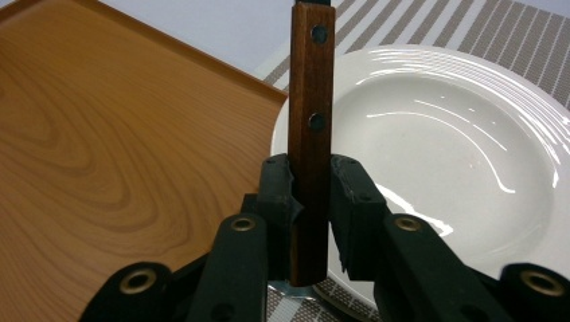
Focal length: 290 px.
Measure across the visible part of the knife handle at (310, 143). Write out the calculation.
Actual size ≈ 1.3 cm
Edge pixels: (289, 143), (330, 144)
Apparent size = √((330 - 289)² + (144 - 143)²) = 41 px
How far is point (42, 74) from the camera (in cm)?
28.6
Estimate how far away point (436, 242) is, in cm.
6.3
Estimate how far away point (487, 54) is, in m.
0.28
